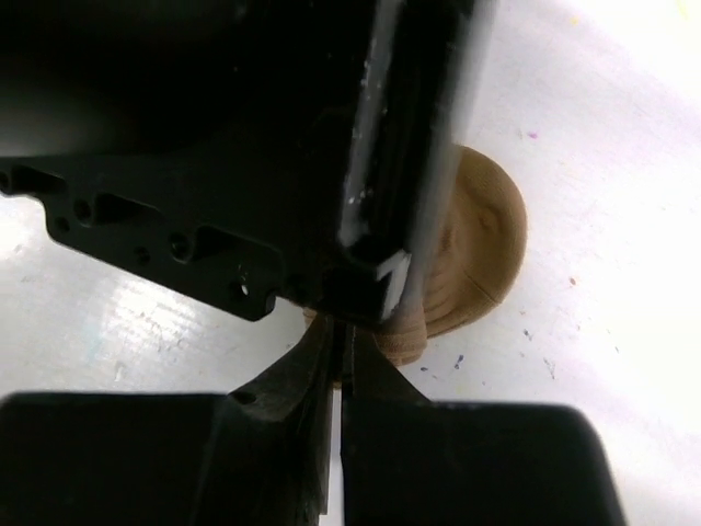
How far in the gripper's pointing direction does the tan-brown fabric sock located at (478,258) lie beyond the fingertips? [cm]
2.9 centimeters
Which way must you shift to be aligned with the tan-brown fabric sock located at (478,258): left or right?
right
